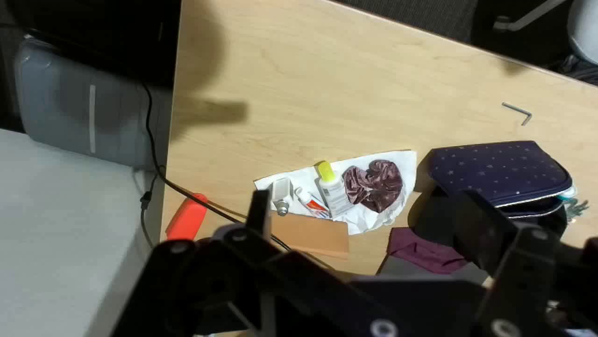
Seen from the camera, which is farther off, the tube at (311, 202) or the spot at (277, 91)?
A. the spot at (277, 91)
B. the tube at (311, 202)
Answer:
B
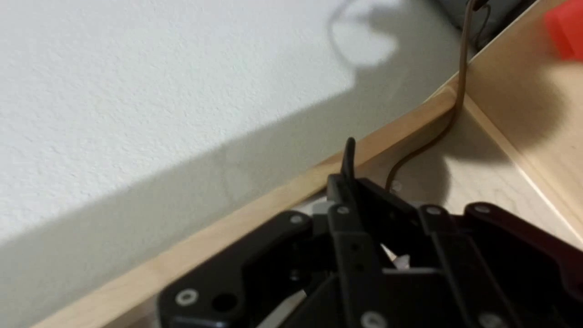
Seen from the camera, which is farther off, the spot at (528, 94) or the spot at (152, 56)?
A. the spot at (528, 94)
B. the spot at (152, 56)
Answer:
B
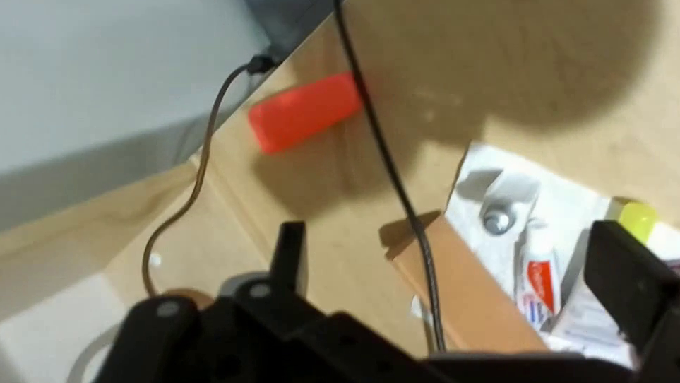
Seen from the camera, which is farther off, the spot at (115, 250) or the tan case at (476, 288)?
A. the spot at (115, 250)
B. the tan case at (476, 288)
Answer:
A
